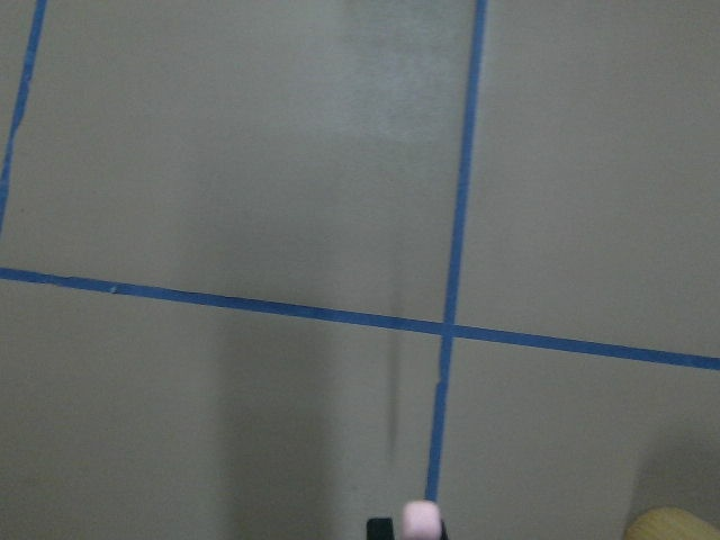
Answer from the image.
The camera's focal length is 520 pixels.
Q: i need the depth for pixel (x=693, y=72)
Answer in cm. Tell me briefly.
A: 46.2 cm or so.
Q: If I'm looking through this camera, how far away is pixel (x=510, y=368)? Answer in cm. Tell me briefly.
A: Its depth is about 43.9 cm.
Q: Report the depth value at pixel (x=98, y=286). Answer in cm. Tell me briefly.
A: It's about 45.1 cm away.
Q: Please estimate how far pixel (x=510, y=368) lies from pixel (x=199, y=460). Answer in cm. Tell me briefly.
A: roughly 27.1 cm
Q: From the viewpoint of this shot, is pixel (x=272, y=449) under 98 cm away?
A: yes
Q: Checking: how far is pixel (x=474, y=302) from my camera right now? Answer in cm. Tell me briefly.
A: About 44.5 cm from the camera.
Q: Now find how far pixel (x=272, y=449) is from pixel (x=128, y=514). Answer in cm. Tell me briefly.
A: Approximately 13.0 cm.
